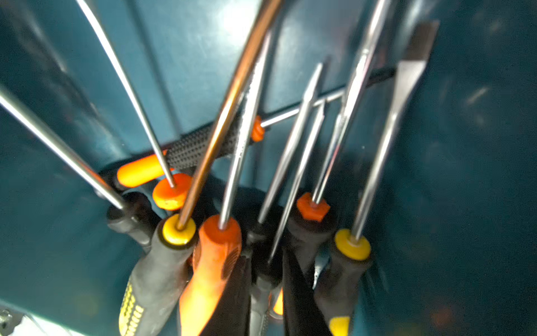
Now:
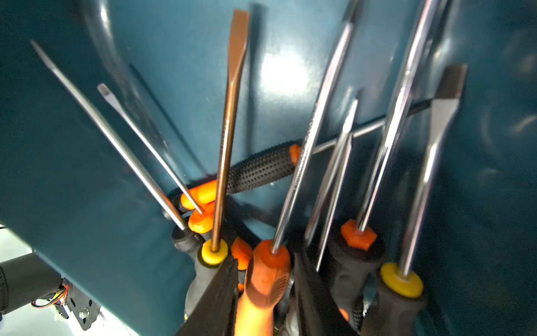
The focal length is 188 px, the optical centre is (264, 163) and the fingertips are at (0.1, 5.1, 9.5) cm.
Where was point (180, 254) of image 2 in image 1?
[121, 236]
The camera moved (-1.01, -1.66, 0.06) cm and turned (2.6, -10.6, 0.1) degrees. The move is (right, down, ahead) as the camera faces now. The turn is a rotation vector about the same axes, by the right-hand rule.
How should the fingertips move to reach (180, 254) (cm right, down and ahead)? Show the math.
Same point in image 1: (121, 236)
Lens distortion: small, but non-square pixels can throw off triangulation
Depth: about 13.5 cm
Right of the camera: about -6.0 cm
Down from the camera: about 6.1 cm
Offset = (right, down, depth) - fingertips = (-6.0, 6.1, 13.5) - (0.1, 5.1, 9.5) = (-6.1, 1.0, 4.0) cm
Is that point where the fingertips would close? no
